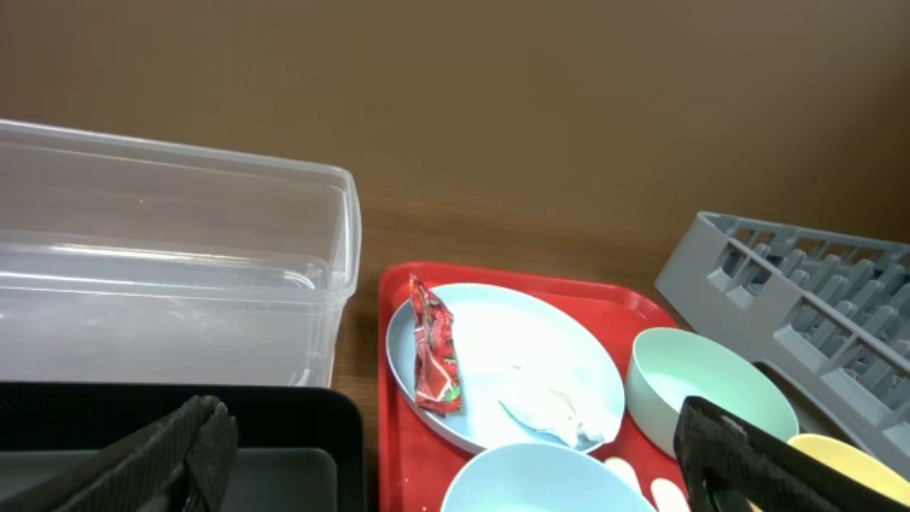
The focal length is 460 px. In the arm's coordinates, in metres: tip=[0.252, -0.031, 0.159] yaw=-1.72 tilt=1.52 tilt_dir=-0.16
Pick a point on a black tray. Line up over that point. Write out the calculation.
Black tray: at (285, 424)
Spot straight below the gripper: below the image
Error right in the image ≈ -0.063 m
Error up in the image ≈ 0.116 m
Image right, in the arm's axes = (cos(yaw), sin(yaw)) = (cos(-1.72), sin(-1.72)) = (-0.149, -0.989)
Image up, in the arm's axes = (-sin(yaw), cos(yaw)) = (0.989, -0.149)
Move = error right × image right + error up × image up = -0.063 × (-0.149, -0.989) + 0.116 × (0.989, -0.149) = (0.124, 0.045) m
Target = tip + move = (0.252, -0.031) + (0.124, 0.045) = (0.376, 0.014) m
Distance to move = √(0.124² + 0.045²) = 0.132 m
Lined up to begin with (within 0.02 m)? 0.132 ≥ 0.02, so no
